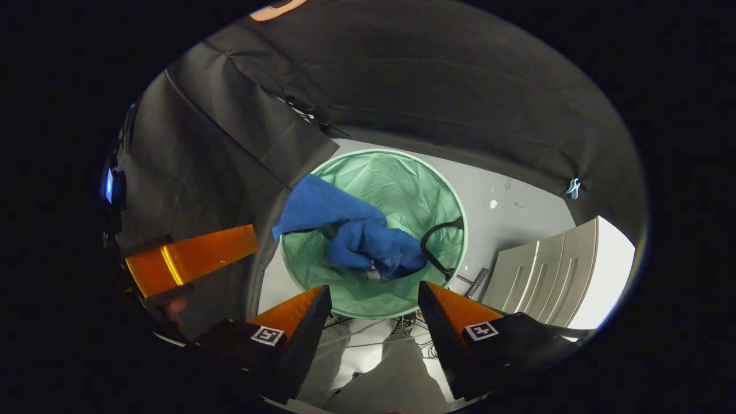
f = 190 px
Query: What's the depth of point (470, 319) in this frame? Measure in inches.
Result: about 3.2 inches
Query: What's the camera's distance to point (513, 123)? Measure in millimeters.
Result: about 504 millimeters
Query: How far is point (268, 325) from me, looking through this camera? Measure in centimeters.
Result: about 7.7 centimeters
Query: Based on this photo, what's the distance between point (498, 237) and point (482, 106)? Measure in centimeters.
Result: about 66.6 centimeters
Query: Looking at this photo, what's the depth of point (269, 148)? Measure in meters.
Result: about 0.725 meters
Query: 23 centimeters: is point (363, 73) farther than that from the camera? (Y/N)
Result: Y
